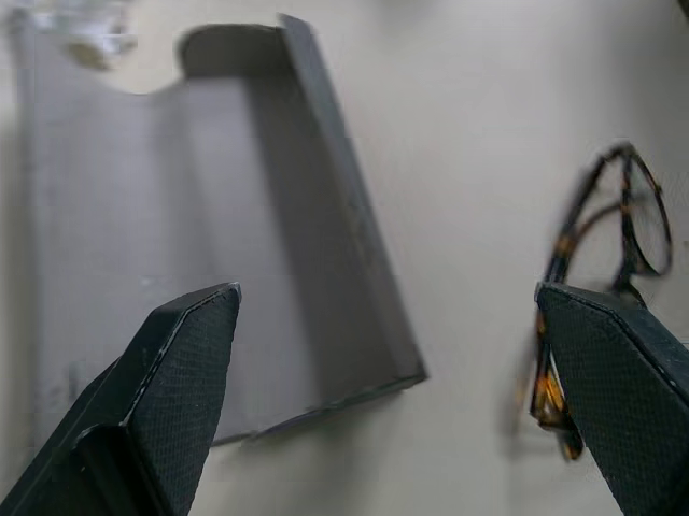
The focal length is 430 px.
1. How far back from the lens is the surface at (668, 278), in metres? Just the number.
0.171
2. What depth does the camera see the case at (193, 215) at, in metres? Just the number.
0.155
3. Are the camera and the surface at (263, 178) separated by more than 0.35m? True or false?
false
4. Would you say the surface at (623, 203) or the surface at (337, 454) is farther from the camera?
surface at (623, 203)
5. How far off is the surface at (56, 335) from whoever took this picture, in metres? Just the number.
0.108
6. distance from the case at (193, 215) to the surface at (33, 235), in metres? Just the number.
0.053
